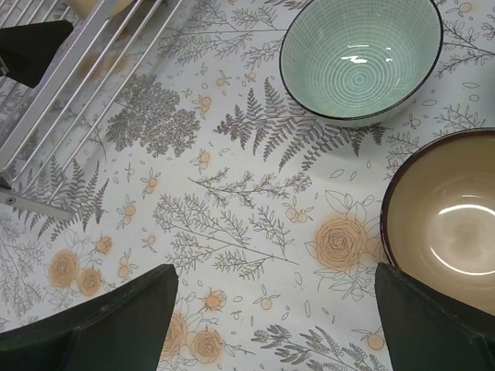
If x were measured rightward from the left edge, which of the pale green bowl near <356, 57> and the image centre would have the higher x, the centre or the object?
the object
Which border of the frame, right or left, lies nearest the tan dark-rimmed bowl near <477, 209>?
right
